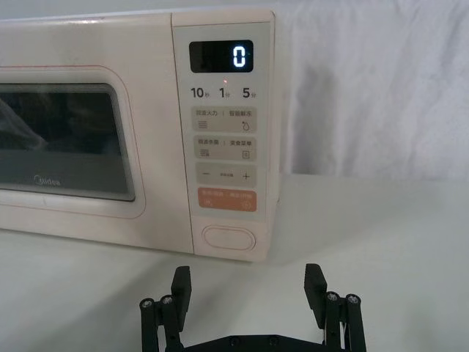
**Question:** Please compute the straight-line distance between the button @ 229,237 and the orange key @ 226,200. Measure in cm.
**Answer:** approximately 5cm

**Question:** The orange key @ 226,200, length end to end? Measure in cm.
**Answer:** approximately 6cm

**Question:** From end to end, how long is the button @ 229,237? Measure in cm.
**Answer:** approximately 6cm

